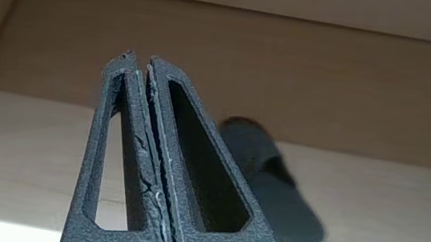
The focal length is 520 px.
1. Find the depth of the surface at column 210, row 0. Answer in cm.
The depth is 123.4 centimeters.
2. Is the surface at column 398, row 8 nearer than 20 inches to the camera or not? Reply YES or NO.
NO.
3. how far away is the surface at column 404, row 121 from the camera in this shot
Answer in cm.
The surface at column 404, row 121 sits about 111.8 centimeters away.
